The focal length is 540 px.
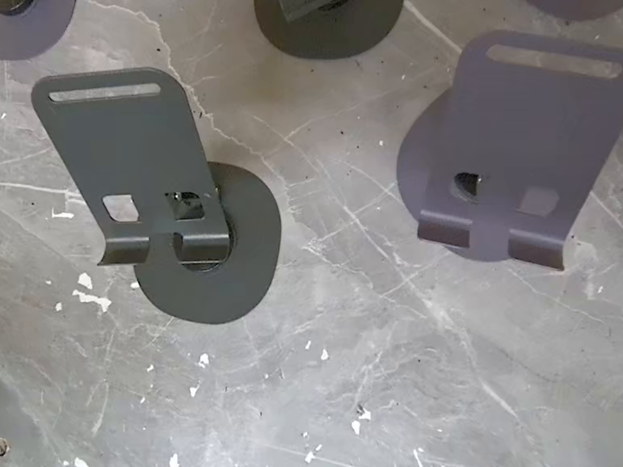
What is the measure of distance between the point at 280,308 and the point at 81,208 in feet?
0.422

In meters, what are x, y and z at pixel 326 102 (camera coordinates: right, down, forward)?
(0.007, -0.066, 0.299)

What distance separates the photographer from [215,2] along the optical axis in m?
0.311

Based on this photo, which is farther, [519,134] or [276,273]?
[276,273]

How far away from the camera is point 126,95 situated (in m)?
0.191

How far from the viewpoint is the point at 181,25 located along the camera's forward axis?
31.1 centimetres

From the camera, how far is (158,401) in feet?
0.956

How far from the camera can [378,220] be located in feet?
0.954

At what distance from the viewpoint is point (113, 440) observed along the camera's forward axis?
291 millimetres

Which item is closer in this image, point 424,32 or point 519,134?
point 519,134

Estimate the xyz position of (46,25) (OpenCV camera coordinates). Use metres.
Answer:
(-0.162, -0.118, 0.319)

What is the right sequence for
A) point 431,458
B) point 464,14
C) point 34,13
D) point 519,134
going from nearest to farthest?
point 519,134
point 431,458
point 464,14
point 34,13

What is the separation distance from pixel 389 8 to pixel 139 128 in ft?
0.544

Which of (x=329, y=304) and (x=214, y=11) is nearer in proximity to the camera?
(x=329, y=304)

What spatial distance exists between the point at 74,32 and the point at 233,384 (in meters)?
0.215

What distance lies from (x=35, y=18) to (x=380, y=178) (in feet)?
0.744

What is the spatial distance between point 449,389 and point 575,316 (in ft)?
0.225

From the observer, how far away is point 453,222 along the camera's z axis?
0.241 m

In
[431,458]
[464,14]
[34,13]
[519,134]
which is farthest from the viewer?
[34,13]

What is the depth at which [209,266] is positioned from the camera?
295 mm

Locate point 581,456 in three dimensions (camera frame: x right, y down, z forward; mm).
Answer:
(127, 99, 272)

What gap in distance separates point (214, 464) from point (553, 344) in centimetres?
18.0

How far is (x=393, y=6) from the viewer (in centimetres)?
30.1
